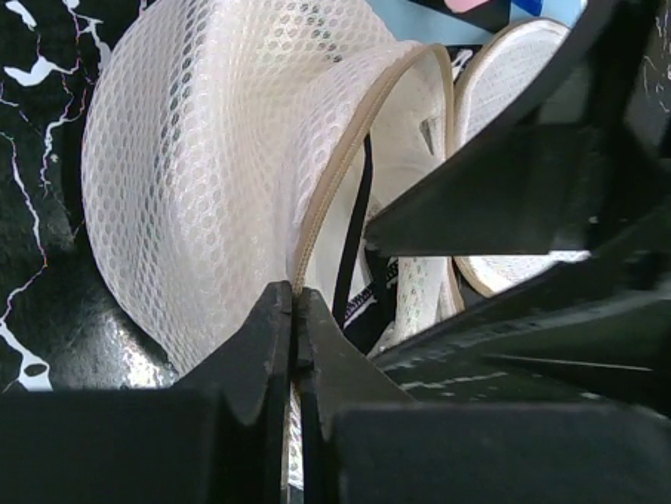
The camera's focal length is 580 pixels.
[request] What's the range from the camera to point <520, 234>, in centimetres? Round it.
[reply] 20 cm
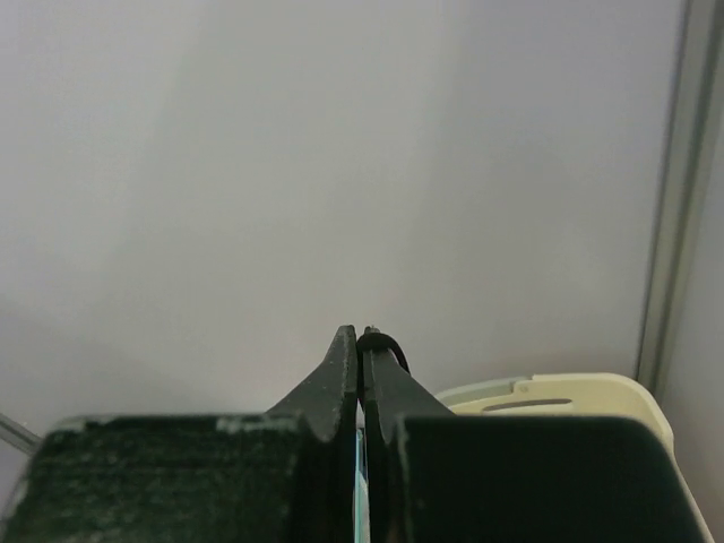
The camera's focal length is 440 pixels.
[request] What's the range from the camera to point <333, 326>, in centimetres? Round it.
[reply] 61 cm
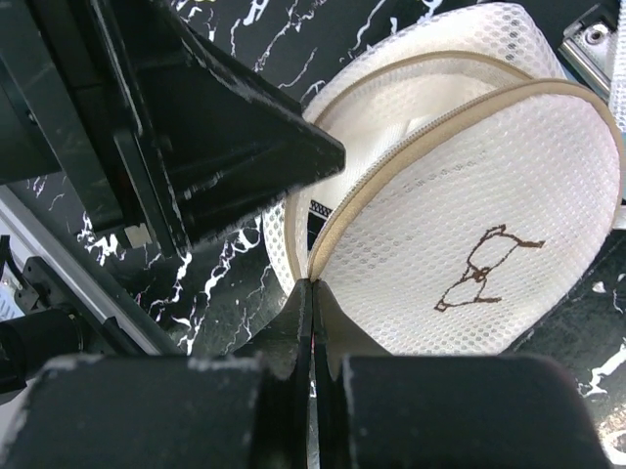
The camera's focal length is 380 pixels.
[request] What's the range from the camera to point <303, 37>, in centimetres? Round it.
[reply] 28 cm
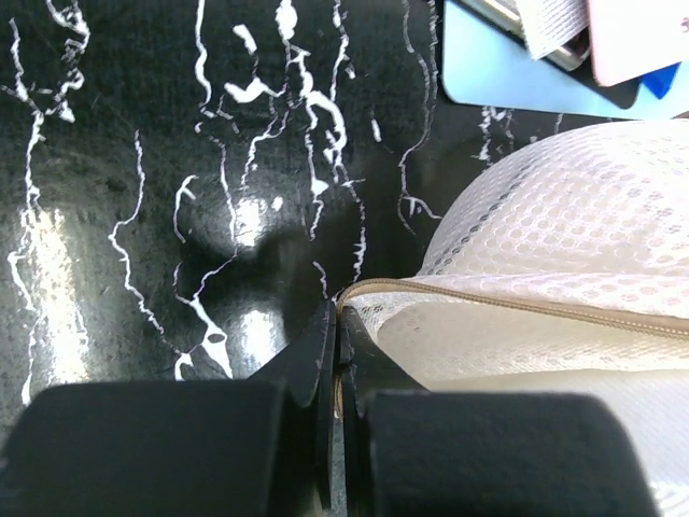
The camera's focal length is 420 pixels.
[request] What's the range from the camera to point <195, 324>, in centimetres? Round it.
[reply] 18 cm
